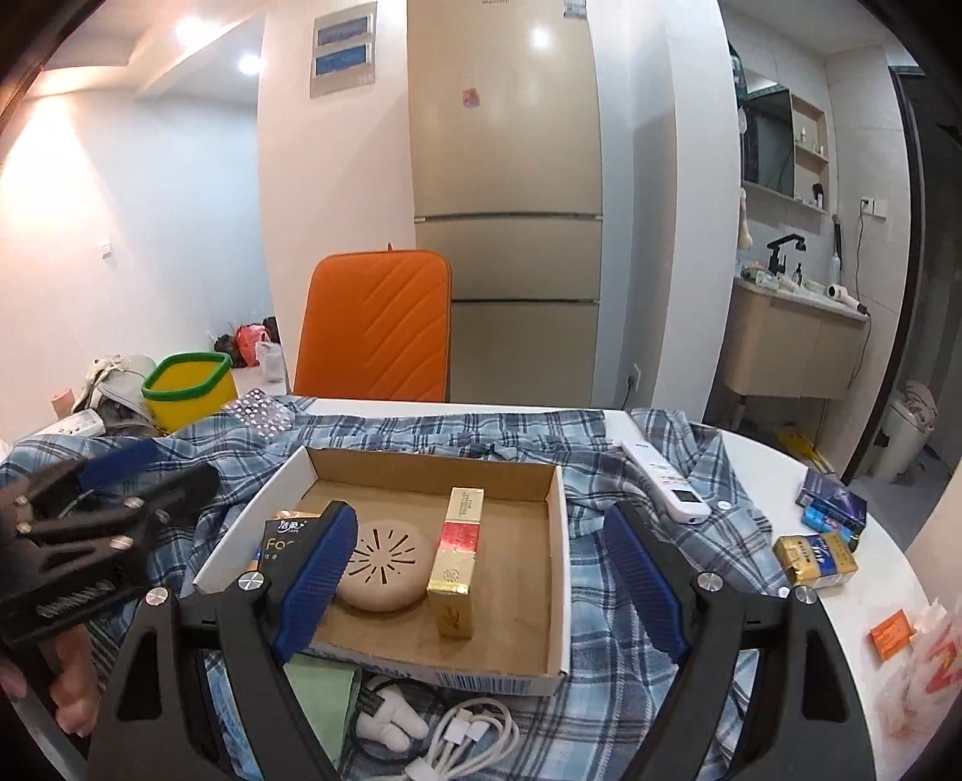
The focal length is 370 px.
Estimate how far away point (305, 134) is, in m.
1.183
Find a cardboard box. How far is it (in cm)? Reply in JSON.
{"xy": [559, 522], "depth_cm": 24.8}
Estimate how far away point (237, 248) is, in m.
2.483
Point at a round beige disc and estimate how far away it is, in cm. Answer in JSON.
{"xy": [384, 565], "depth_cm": 23.6}
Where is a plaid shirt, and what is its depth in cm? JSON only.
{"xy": [599, 626], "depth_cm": 20.0}
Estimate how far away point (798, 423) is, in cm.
155.6
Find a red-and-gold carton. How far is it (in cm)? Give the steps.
Position in the image: (457, 558)
Edges: (434, 560), (475, 564)
Apparent size = √((475 − 434)² + (564 − 560)²) = 41 px
True size ≈ 2.3 cm
Depth = focal length × true size ÷ apparent size = 370 × 2.3 ÷ 41 = 20.8 cm
